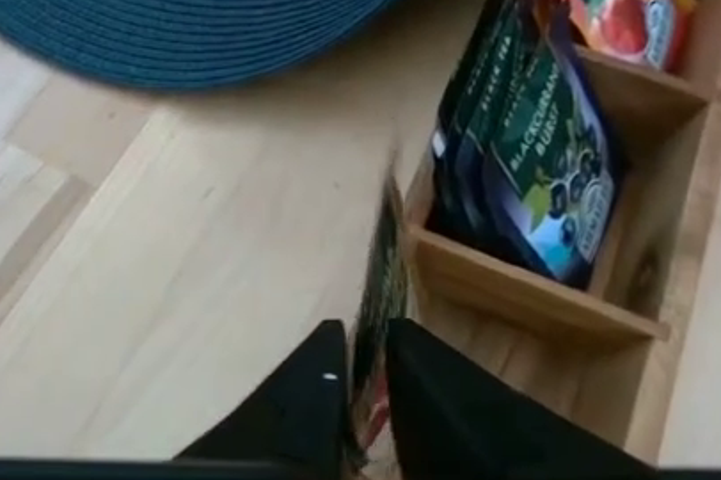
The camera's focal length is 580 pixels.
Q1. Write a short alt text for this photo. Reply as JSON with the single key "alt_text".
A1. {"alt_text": "A black gripper holds a thin packet beside a wooden box with compartments containing tea sachets."}

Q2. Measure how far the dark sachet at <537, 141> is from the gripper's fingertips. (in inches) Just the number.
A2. 3.7

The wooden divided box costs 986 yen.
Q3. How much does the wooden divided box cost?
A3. 986 yen

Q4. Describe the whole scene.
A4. A black two-fingered gripper holds a thin packet, seen edge-on, over a pale wooden surface. To the right is a wooden box divided into compartments, one with dark sachets labelled Blackcurrant Burst and another with a red packet. Part of a round blue woven mat shows at the top left.

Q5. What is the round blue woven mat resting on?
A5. A light wooden surface

